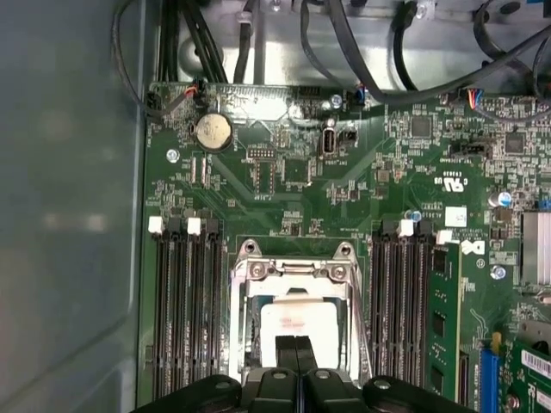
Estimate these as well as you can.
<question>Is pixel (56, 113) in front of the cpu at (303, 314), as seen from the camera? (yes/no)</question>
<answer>yes</answer>
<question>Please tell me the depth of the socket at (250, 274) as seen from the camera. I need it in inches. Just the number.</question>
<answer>7.6</answer>
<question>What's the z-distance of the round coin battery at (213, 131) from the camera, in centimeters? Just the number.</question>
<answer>19.4</answer>
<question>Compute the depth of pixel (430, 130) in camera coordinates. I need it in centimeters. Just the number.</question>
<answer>20.4</answer>
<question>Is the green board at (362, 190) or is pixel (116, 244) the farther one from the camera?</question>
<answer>green board at (362, 190)</answer>
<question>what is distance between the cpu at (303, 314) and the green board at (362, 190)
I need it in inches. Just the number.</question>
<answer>3.1</answer>
